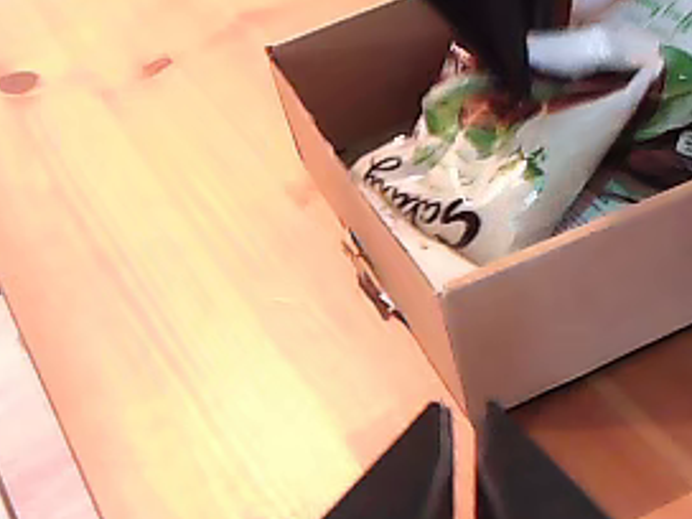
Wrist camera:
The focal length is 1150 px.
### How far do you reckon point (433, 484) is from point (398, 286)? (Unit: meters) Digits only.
0.334

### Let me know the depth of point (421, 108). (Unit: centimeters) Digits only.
56.8

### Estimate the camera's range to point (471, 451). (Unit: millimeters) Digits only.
116

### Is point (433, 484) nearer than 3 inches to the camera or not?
No.

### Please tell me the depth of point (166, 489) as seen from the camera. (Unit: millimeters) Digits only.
438

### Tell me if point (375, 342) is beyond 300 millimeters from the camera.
Yes.

